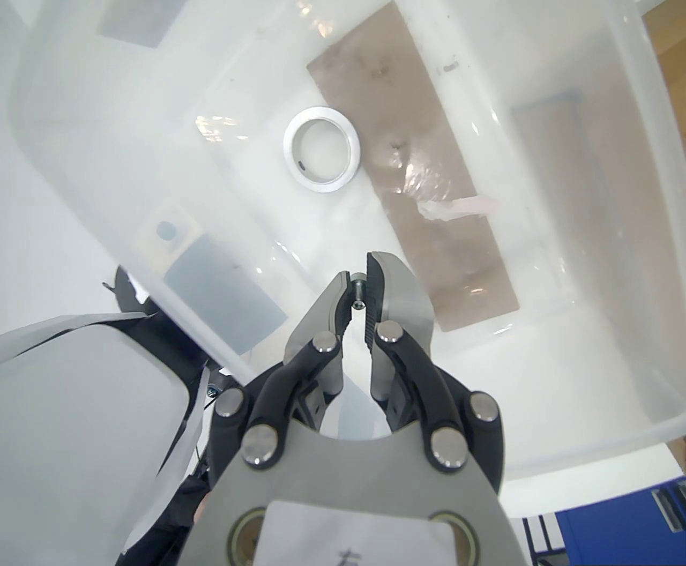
Compare the depth of the brown strip and the small metal bolt; which is closer to the camera? The small metal bolt.
Estimate the real-world distance between the brown strip @ x=423, y=176 and the small metal bolt @ x=358, y=294. (in cm) Approximately 9.6 cm.
What's the overall length of the brown strip in cm? Approximately 21.7 cm.
